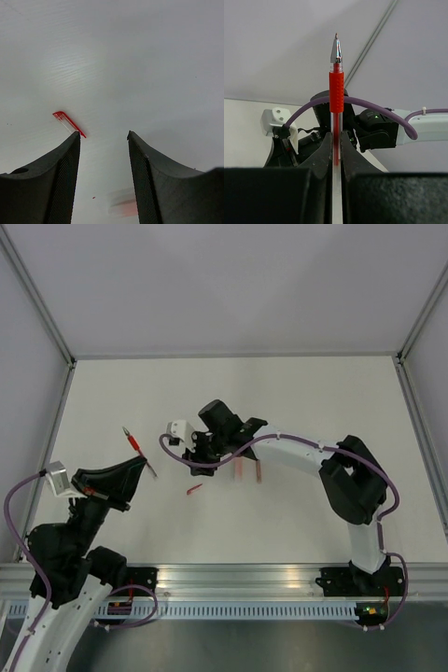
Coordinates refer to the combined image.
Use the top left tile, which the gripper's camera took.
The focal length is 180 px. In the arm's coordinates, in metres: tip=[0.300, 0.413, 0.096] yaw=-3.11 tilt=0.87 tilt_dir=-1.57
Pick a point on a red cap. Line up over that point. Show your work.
Red cap: pixel (68, 123)
Where the gripper would land: (102, 129)
Gap right in the image ≈ -0.044 m
Gap up in the image ≈ 0.007 m
Image right, in the arm's axes = (cos(yaw), sin(yaw)) = (cos(-3.11), sin(-3.11)) = (-1.000, -0.032)
Image up, in the arm's axes = (-sin(yaw), cos(yaw)) = (0.032, -1.000)
Move = gap right * image right + gap up * image up = -0.044 * (-1.000, -0.032) + 0.007 * (0.032, -1.000) = (0.044, -0.006) m
New position = tip + move = (0.300, 0.413) + (0.044, -0.006) = (0.344, 0.407) m
Distance to move = sqrt(0.044^2 + (-0.006)^2) = 0.044 m
Lined up already (within 0.02 m)? 0.044 >= 0.02, so no
